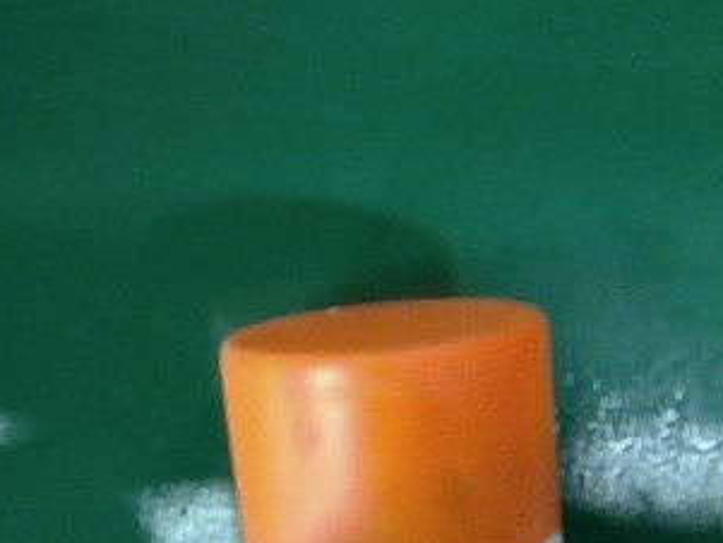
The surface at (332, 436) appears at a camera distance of 140 millimeters.
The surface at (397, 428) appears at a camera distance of 138 millimeters.
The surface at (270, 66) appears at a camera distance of 167 millimeters.
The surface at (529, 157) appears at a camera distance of 173 millimeters.
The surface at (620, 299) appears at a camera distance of 177 millimeters.
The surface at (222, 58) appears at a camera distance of 166 millimeters.
